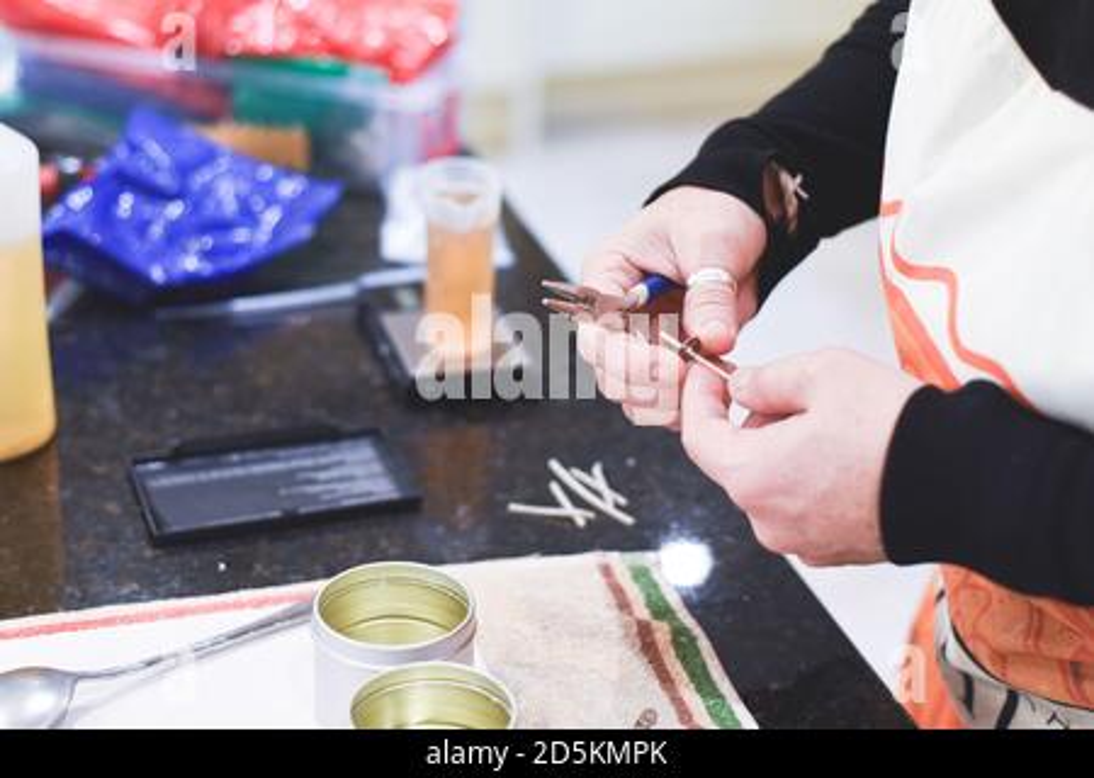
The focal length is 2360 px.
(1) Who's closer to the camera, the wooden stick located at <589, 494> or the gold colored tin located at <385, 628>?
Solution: gold colored tin
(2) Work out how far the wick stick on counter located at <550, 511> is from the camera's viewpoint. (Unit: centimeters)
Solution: 124.1
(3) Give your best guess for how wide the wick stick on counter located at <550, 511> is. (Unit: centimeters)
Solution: 0.5
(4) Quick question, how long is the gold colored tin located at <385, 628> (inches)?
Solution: 2.9
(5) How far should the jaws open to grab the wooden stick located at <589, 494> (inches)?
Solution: 0.2
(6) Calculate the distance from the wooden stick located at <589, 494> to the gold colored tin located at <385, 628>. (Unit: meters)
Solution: 0.252
